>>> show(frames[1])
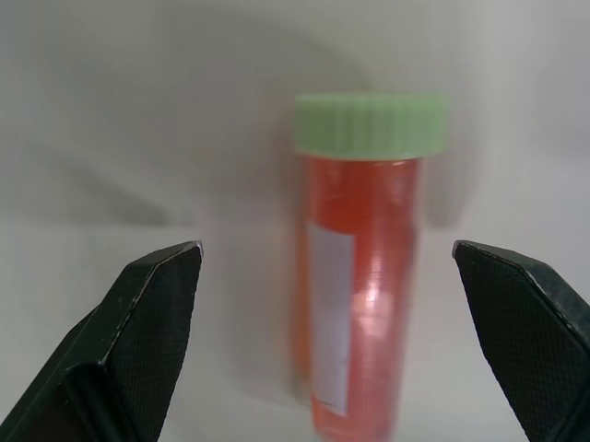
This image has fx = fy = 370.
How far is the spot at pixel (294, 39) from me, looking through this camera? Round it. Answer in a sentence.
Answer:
The spot at pixel (294, 39) sits about 10 cm away.
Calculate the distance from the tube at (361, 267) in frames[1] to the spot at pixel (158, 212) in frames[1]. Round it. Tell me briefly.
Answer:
Around 7 cm, point to point.
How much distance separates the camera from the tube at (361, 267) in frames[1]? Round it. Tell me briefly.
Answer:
Estimated at 9 cm.
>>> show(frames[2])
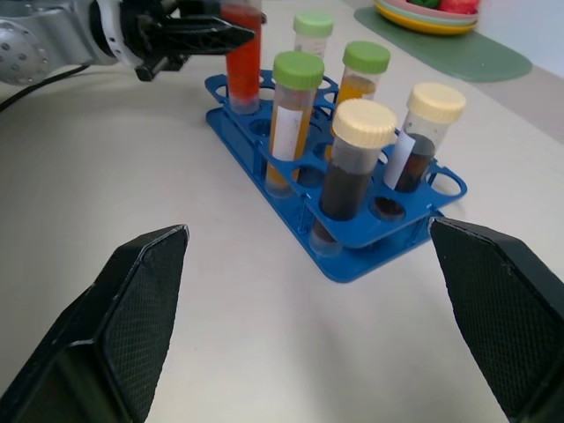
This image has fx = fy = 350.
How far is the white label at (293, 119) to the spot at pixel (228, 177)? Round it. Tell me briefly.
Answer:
Roughly 10 cm in a straight line.
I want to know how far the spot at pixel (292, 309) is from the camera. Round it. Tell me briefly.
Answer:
Maybe 24 cm.
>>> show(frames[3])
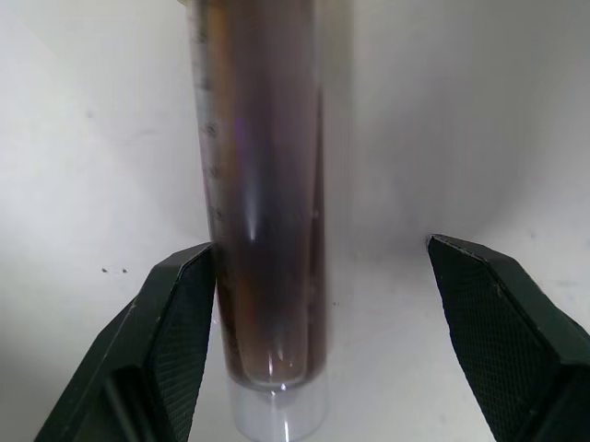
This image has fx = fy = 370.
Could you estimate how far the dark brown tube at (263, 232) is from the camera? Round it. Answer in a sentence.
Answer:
That's 8 cm.
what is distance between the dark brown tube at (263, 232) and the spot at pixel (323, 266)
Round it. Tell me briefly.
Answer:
Looks like 3 cm.
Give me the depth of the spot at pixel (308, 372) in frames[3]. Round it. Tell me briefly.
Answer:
10 cm from the camera.
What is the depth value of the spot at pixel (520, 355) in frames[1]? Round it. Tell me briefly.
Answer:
Depth: 7 cm.
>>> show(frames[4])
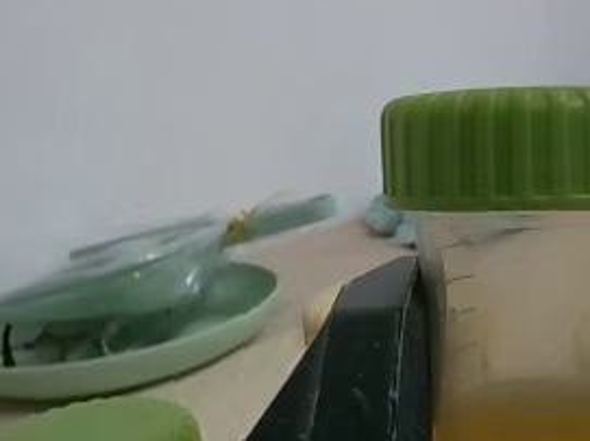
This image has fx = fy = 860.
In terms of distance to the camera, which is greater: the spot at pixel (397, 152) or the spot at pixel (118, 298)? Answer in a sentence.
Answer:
The spot at pixel (118, 298) lies farther out.
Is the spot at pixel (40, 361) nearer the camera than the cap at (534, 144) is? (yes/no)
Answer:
No
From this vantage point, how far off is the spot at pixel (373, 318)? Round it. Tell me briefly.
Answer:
Roughly 8 cm from the viewpoint.
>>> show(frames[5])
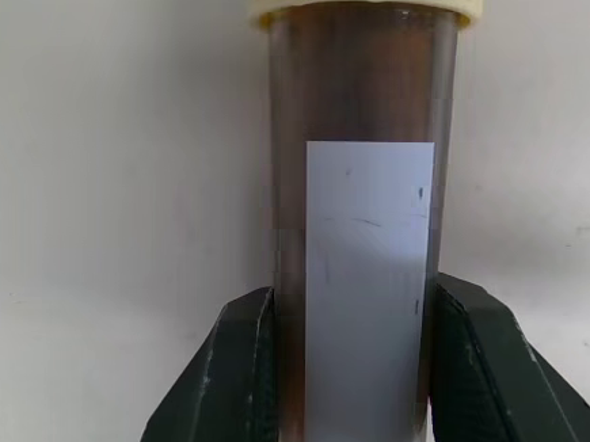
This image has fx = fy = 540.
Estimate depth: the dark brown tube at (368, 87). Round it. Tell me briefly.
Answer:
Close to 7 cm.
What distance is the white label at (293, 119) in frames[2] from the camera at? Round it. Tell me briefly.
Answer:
25 cm from the camera.
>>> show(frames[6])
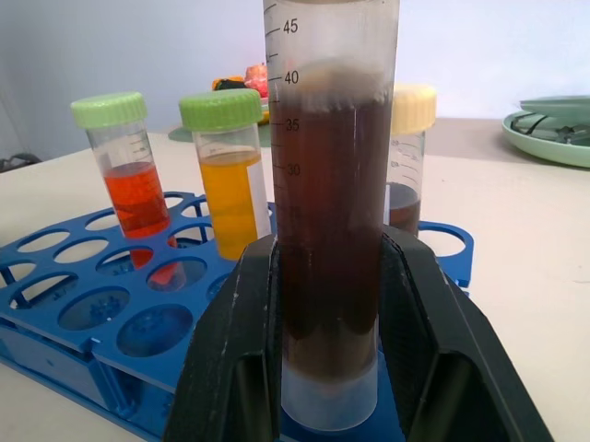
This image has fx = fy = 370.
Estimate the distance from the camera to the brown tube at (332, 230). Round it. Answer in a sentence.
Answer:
It's roughly 8 cm from the lens.
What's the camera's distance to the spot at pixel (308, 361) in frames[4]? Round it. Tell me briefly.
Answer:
Close to 8 cm.
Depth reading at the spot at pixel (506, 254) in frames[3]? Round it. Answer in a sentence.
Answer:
The camera is 10 cm from the spot at pixel (506, 254) in frames[3].
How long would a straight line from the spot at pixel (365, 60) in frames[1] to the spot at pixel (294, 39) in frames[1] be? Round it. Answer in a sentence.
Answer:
It's about 2 cm.
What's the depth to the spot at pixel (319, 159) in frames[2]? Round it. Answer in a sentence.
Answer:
The depth is 29 cm.
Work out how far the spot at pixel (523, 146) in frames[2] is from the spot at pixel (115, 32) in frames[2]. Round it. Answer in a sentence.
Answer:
The distance is about 44 cm.
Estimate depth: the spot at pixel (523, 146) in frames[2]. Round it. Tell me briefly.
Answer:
40 cm, roughly.
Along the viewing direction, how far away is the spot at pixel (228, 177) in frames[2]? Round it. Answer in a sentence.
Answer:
I'd estimate 32 cm.
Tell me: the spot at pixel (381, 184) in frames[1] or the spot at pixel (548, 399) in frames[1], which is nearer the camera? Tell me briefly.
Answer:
The spot at pixel (548, 399) in frames[1], it seems.
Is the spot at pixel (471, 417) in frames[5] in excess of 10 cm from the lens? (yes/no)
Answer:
No
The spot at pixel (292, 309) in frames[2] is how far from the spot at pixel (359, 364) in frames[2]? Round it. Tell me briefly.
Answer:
Straight line: 5 cm.
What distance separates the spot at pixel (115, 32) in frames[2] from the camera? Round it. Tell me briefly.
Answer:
Roughly 26 cm.
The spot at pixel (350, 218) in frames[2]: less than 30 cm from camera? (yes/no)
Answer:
Yes
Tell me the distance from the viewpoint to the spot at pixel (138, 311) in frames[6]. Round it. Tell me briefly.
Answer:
14 cm, roughly.
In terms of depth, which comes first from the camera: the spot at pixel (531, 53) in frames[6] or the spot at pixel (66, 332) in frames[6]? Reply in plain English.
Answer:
The spot at pixel (66, 332) in frames[6], by the look of it.
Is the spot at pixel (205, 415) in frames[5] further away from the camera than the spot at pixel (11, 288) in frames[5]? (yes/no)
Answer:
No
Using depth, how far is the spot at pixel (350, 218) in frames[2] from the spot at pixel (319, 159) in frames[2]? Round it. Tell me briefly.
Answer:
About 8 cm apart.
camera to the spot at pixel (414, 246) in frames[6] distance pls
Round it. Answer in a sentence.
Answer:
The spot at pixel (414, 246) in frames[6] sits about 8 cm away.
